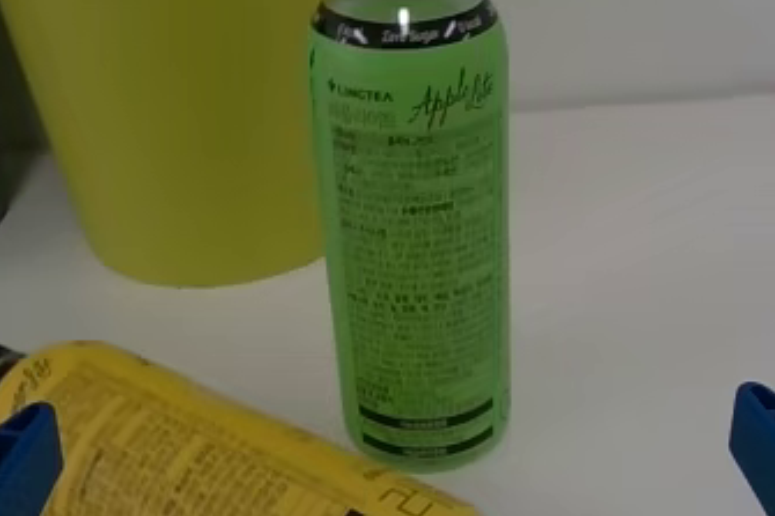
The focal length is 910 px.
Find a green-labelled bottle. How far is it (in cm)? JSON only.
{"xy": [410, 86], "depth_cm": 25.3}
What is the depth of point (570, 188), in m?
0.502
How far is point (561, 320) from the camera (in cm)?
39.8
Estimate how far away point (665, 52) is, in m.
0.583
